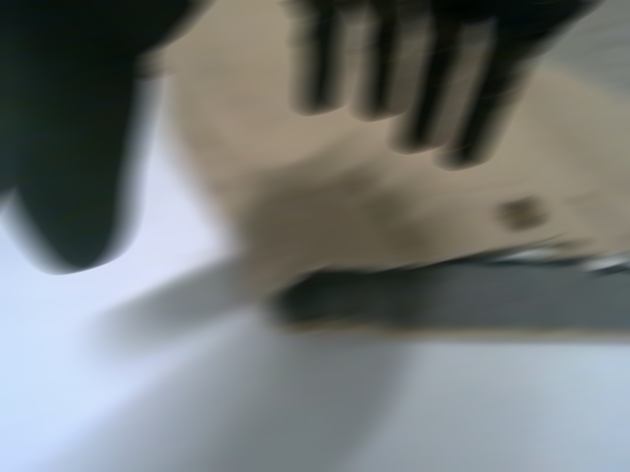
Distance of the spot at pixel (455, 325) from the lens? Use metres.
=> 0.332 metres
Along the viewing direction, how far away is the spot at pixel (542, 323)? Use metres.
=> 0.346 metres
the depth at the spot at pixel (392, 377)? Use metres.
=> 0.300 metres
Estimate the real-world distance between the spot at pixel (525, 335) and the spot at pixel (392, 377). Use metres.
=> 0.131 metres
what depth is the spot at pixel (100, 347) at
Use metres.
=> 0.283 metres
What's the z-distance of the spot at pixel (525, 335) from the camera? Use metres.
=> 0.336 metres
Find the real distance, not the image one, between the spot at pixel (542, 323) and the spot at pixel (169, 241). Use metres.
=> 0.339 metres
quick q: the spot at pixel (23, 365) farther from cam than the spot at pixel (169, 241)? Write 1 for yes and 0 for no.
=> 0
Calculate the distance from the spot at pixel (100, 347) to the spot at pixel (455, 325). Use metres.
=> 0.282 metres
